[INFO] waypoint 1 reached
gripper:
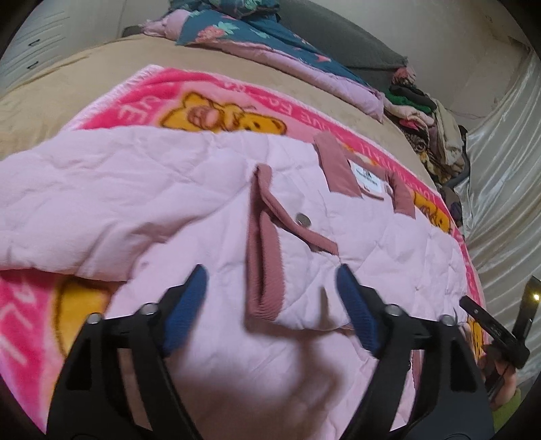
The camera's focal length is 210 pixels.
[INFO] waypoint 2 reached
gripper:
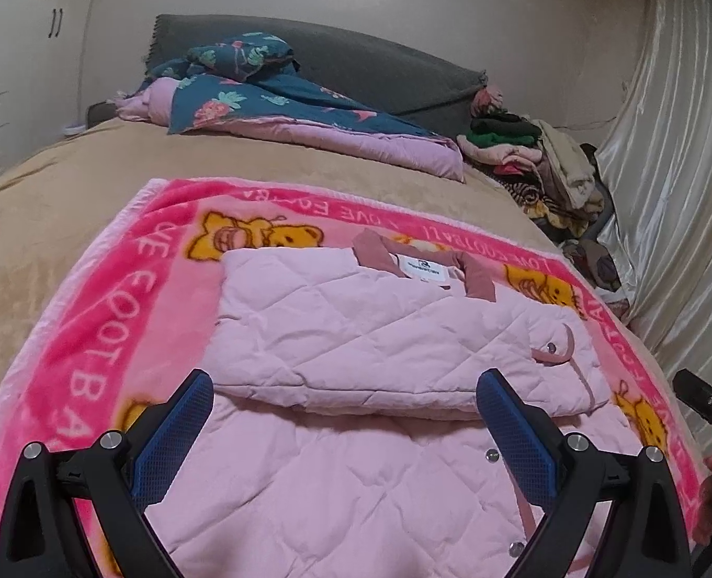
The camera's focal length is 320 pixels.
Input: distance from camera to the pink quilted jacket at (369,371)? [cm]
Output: 24.6 cm.
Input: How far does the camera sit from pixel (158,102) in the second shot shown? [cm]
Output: 101.1 cm.
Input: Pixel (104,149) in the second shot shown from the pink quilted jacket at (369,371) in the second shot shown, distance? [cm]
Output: 109.0 cm.
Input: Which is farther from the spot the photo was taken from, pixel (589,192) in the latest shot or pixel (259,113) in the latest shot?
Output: Pixel (589,192) in the latest shot.
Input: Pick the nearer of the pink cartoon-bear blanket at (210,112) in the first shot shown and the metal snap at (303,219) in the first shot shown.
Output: The metal snap.
